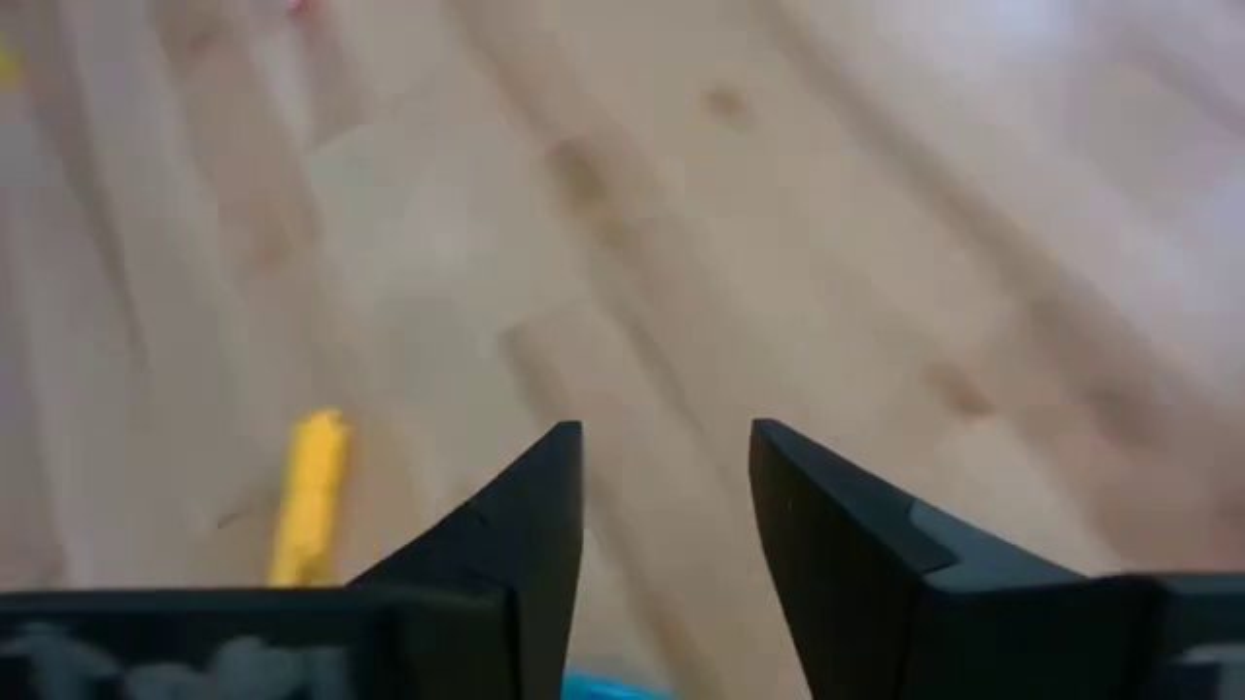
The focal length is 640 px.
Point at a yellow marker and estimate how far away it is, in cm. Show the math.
Location: (321, 434)
Edges: (284, 495), (334, 503)
Span in the image = √((334 − 284)² + (503 − 495)²) = 51 px
Physical span ≈ 1.6 cm
Distance = focal length × physical span ÷ span in the image = 640 × 1.6 ÷ 51 = 20.1 cm
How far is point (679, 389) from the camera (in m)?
0.220
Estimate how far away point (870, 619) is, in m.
0.069
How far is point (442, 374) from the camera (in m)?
0.235
